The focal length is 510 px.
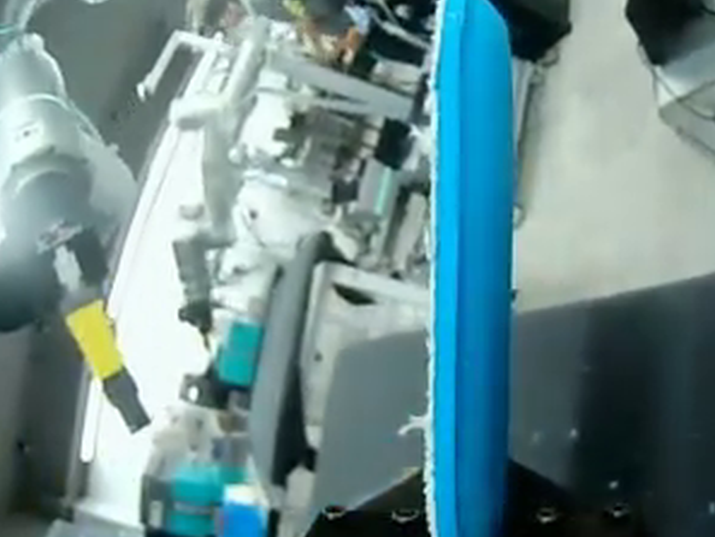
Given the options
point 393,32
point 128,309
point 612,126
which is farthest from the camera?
point 128,309

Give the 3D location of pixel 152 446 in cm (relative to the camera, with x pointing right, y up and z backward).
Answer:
(-219.4, -176.7, -475.6)

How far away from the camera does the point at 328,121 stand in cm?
425.7

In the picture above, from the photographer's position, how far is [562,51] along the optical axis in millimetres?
1840

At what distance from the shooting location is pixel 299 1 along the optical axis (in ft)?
7.234

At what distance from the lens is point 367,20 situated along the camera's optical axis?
2235 mm

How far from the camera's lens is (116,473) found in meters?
4.662

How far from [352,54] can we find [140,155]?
3.371 m

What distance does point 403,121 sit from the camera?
7.897 feet

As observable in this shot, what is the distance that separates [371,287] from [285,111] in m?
3.255

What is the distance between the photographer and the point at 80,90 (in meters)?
4.022

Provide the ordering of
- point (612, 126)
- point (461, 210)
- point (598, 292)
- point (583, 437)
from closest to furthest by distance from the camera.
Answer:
1. point (461, 210)
2. point (583, 437)
3. point (598, 292)
4. point (612, 126)

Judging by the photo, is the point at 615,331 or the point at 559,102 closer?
the point at 615,331

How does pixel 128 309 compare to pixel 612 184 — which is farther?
pixel 128 309

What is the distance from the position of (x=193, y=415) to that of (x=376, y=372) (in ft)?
15.739

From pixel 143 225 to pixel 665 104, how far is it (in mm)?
4924

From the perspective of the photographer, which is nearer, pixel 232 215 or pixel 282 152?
pixel 232 215

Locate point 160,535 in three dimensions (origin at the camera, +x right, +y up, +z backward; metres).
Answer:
(-0.860, -1.045, -1.762)

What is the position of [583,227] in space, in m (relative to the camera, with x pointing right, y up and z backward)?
(0.667, 0.126, -1.407)

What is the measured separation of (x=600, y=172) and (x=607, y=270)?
0.346 m

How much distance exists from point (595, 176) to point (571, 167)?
0.160 meters

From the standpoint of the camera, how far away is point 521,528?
0.078 meters

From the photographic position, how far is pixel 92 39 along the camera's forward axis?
3779 mm
